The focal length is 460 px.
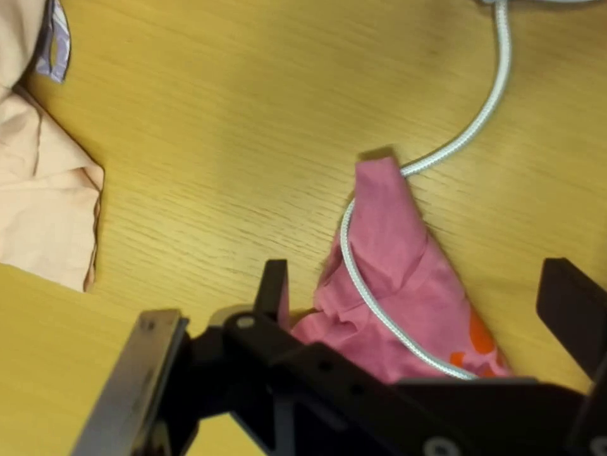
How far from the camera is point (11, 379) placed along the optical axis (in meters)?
0.418

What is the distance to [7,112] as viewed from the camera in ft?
0.995

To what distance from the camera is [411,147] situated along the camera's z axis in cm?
28.0

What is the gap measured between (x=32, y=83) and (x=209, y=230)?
0.486ft

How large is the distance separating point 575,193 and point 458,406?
233 mm

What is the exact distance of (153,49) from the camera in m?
0.293

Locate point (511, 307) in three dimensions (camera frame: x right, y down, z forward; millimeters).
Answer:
(139, 53, 302)

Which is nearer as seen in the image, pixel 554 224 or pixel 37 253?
pixel 554 224

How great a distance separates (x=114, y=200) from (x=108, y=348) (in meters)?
0.128

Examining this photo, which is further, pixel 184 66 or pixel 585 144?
pixel 184 66

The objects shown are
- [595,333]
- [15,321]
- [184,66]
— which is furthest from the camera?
[15,321]

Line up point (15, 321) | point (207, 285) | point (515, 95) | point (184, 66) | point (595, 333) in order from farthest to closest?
point (15, 321) > point (207, 285) > point (184, 66) > point (515, 95) > point (595, 333)

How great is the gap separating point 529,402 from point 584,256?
9.30 inches

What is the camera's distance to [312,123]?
0.288m

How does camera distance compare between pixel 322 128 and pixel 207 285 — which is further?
pixel 207 285

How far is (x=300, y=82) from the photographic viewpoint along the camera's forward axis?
0.923 feet

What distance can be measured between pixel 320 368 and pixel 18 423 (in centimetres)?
45.6

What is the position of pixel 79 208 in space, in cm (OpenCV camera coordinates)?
(-15.7, -1.4, 33.9)

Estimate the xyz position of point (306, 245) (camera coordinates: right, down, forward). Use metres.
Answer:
(0.002, 0.012, 0.317)

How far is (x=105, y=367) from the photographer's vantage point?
392 mm

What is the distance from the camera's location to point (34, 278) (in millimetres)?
375

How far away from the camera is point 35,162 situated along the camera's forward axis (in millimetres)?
330

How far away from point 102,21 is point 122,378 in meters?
0.268
